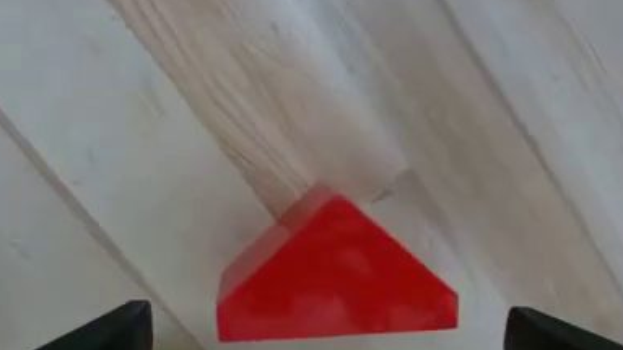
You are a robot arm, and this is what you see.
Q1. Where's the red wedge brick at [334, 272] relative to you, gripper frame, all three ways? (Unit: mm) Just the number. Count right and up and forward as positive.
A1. [3, 0, 25]

